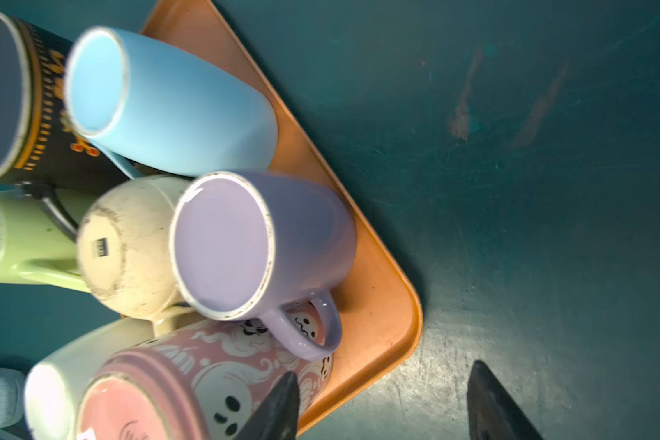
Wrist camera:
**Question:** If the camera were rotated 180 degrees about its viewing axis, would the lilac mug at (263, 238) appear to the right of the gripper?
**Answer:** yes

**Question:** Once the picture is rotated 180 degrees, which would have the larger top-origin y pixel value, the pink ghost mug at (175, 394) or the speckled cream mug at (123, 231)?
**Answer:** the speckled cream mug

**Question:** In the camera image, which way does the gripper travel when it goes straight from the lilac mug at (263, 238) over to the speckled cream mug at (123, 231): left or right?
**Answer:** left

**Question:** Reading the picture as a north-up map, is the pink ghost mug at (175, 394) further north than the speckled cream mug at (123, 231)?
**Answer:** no

